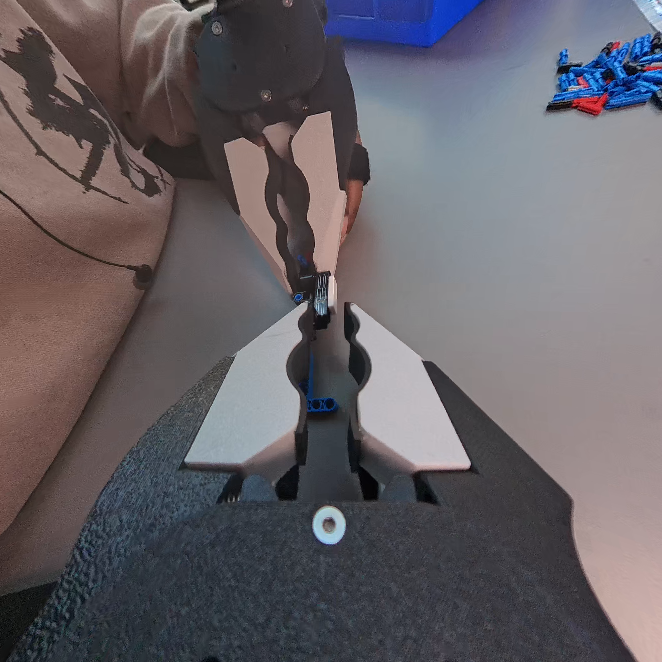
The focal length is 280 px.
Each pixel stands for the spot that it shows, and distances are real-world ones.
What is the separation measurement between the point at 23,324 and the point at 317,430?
0.19m

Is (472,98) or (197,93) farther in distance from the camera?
(472,98)

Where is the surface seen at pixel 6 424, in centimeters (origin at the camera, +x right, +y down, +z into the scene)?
(-18.4, 5.3, 15.7)

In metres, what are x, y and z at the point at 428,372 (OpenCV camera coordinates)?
(0.031, 0.013, 0.089)

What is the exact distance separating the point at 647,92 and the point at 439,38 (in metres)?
0.21

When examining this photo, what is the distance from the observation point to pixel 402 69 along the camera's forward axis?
0.29 m

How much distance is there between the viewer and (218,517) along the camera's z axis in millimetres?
50

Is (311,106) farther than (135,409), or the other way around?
(135,409)

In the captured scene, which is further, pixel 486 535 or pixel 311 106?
pixel 311 106

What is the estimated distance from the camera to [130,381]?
0.692 ft

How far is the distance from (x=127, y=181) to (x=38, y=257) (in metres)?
0.10

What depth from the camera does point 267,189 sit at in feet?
0.56

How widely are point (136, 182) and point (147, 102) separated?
4.02 inches

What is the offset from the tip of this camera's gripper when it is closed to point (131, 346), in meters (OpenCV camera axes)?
(-0.162, 0.027, 0.073)

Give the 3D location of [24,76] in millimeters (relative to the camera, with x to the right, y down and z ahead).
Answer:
(-205, -170, 186)

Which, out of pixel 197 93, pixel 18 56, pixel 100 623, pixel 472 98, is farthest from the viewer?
pixel 472 98

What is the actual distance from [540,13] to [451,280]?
0.32 meters

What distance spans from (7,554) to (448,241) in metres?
0.35

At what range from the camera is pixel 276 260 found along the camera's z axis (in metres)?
0.17

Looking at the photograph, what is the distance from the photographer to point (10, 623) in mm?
141

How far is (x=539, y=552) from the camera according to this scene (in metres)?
0.05

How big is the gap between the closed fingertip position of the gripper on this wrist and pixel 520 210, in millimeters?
150

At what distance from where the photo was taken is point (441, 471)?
6.3 cm

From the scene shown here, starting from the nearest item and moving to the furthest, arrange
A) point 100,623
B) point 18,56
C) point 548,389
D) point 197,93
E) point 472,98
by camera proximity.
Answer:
point 100,623 < point 548,389 < point 197,93 < point 18,56 < point 472,98

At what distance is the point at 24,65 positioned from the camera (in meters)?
0.19

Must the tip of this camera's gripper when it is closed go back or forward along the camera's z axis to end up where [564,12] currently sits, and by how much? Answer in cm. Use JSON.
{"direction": "forward", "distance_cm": 11.3}

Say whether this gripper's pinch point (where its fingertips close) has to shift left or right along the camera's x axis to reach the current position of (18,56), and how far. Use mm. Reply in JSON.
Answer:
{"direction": "left", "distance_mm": 209}
